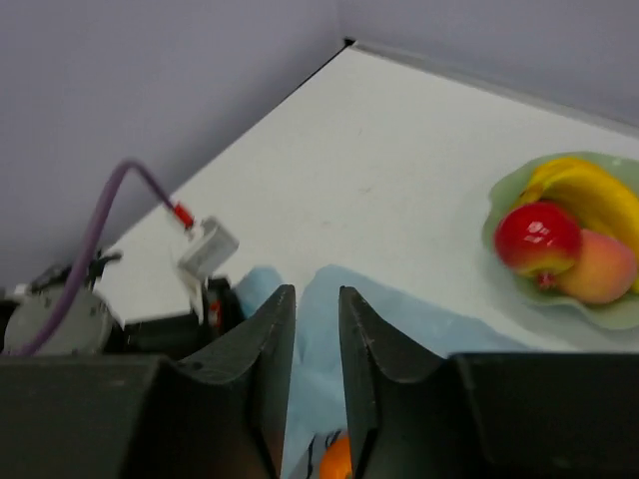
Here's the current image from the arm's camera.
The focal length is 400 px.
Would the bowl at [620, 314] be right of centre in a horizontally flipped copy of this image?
No.
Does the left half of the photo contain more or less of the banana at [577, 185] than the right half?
Less.
